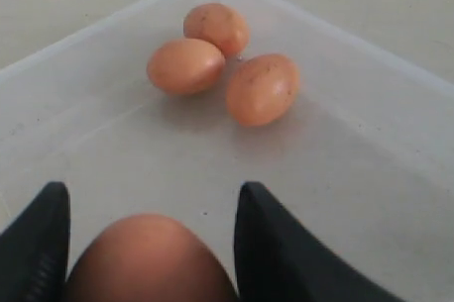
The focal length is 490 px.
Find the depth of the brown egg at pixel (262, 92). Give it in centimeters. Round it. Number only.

31

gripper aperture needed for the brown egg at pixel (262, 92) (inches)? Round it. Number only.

2

